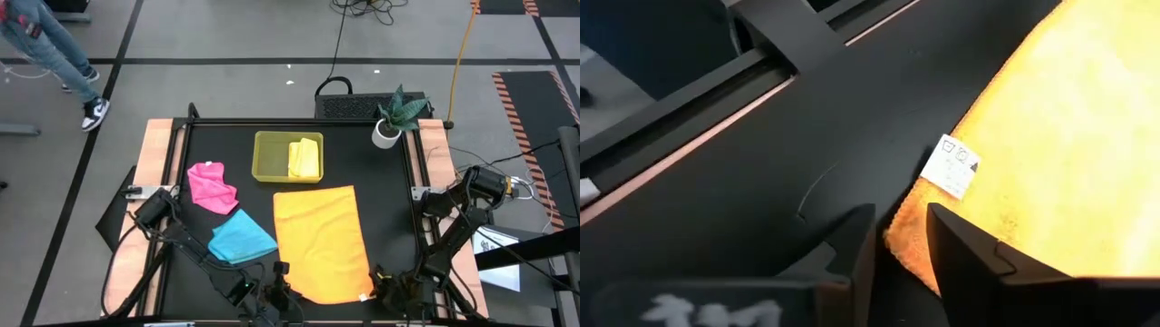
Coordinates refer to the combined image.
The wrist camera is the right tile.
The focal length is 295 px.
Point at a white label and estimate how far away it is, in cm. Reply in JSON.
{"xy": [952, 168], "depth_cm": 12.2}
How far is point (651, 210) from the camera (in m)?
0.095
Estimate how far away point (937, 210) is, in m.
0.096
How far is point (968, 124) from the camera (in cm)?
13.7
